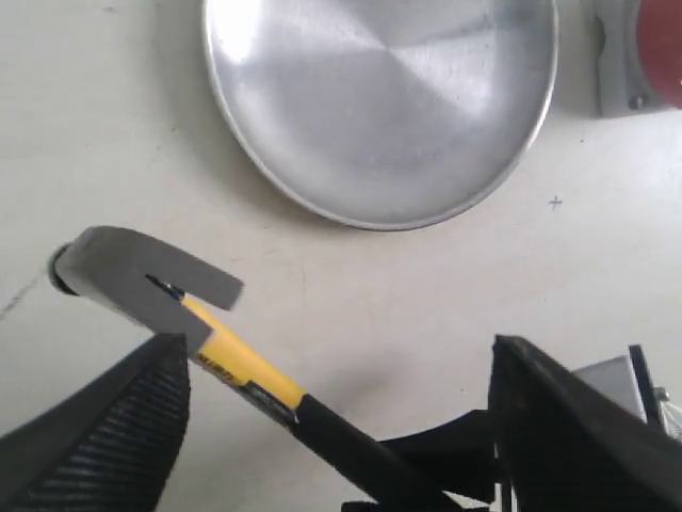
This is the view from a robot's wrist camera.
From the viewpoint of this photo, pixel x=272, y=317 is 11.7 inches away.
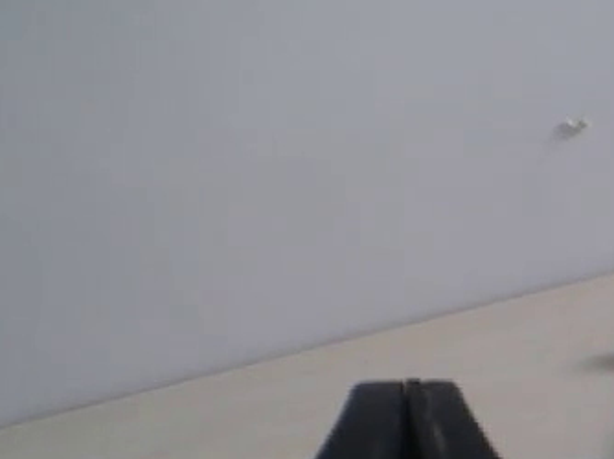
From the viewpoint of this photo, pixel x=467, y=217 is 26.8 inches away.
